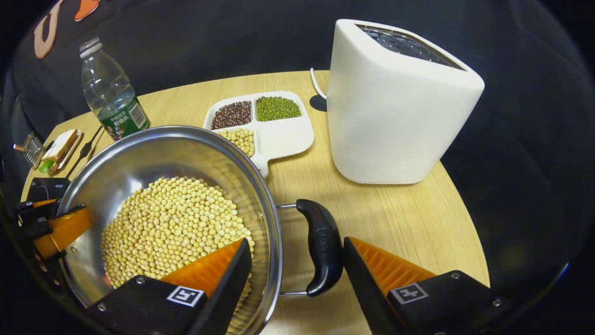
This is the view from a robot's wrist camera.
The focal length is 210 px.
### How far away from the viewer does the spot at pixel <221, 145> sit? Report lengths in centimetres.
~17.3 centimetres

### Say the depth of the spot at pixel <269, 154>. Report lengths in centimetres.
~24.9 centimetres

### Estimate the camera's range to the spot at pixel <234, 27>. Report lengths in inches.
~13.9 inches

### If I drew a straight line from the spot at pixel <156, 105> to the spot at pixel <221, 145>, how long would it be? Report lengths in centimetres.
~34.3 centimetres

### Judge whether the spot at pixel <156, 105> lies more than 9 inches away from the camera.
yes

